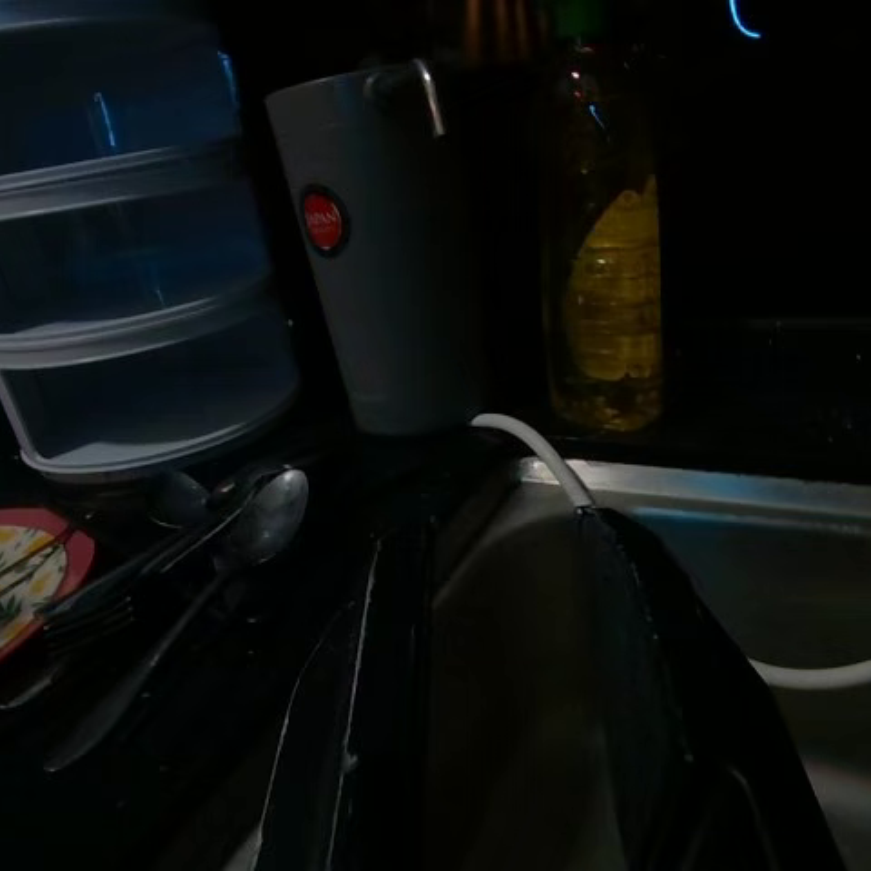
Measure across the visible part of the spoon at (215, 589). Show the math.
Actual size ≈ 16.8 cm
Edges: (88, 752), (305, 475)
Apparent size = √((305 - 88)² + (752 - 475)²) = 352 px
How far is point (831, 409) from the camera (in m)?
0.444
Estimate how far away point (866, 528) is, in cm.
38.9
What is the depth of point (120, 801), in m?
0.257
